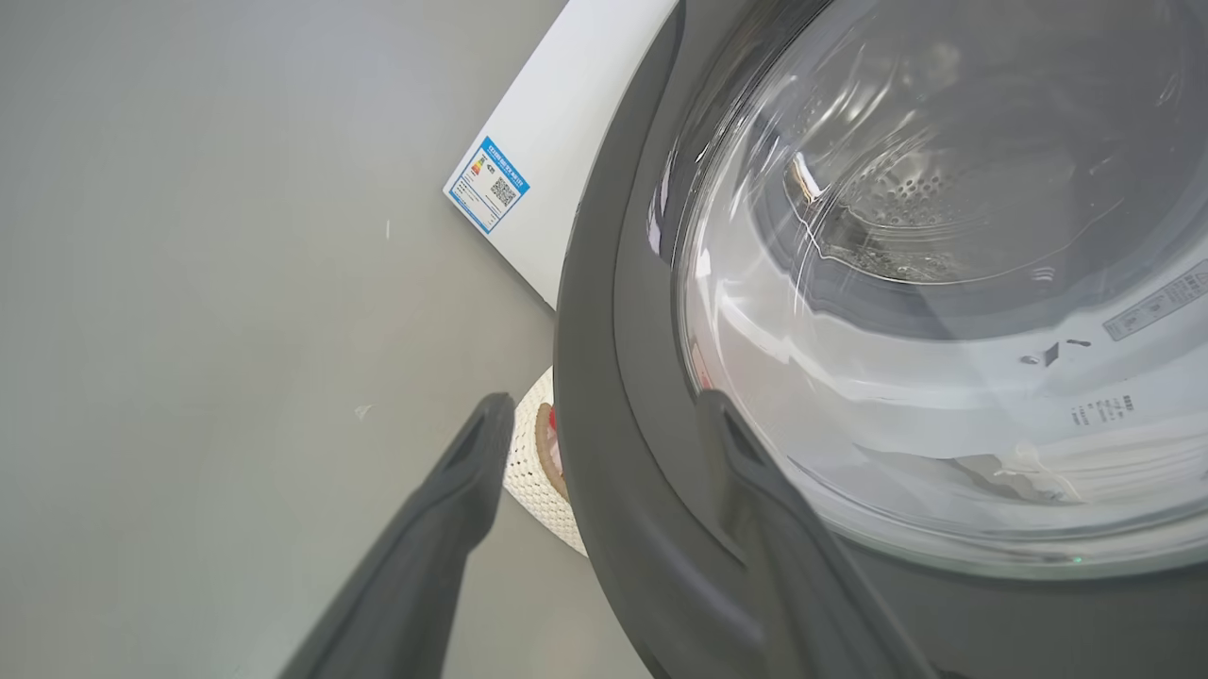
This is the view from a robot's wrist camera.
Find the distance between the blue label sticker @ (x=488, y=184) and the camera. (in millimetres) Roughly 544mm.
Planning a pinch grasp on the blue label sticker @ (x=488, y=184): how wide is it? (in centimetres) It measures about 7.2cm.
